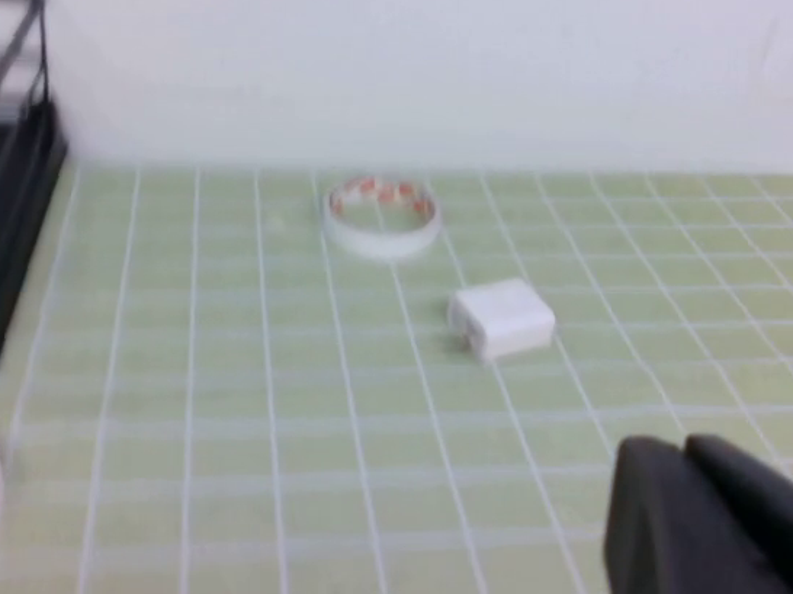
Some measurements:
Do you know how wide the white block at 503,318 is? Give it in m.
The white block at 503,318: about 0.06 m.
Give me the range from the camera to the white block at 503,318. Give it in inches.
The camera is 22 in from the white block at 503,318.
